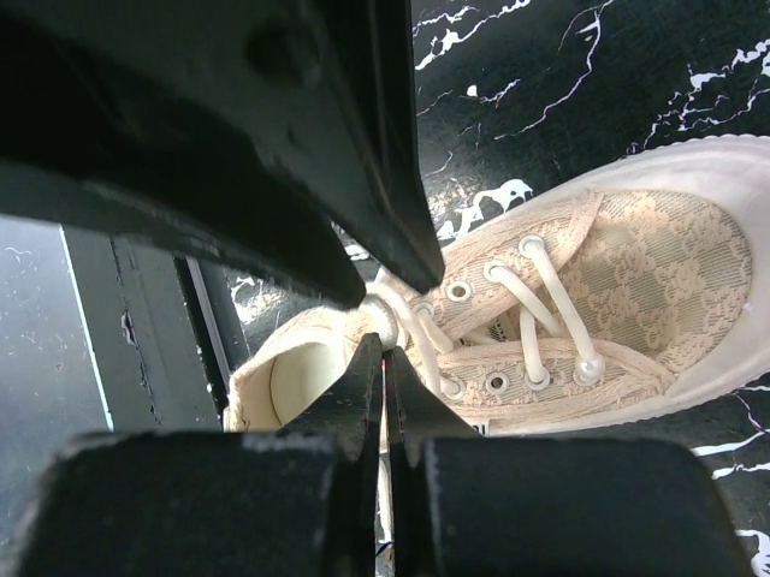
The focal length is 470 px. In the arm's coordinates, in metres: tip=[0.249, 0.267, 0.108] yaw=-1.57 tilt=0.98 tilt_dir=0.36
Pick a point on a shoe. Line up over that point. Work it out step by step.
Shoe: at (597, 307)
Spot straight below the gripper: (476, 336)
Offset right in the image ≈ 0.058 m
Offset up in the image ≈ 0.015 m
Image right, in the arm's axes = (cos(yaw), sin(yaw)) = (cos(-1.57), sin(-1.57)) = (0.001, -1.000)
Image up, in the arm's axes = (-sin(yaw), cos(yaw)) = (1.000, 0.001)
Move = offset right × image right + offset up × image up = 0.058 × (0.001, -1.000) + 0.015 × (1.000, 0.001) = (0.015, -0.058) m
Target = tip + move = (0.249, 0.267) + (0.015, -0.058) = (0.264, 0.209) m
Distance to move = √(0.015² + (-0.058)²) = 0.060 m
Lined up already (within 0.02 m)? 0.060 ≥ 0.02, so no
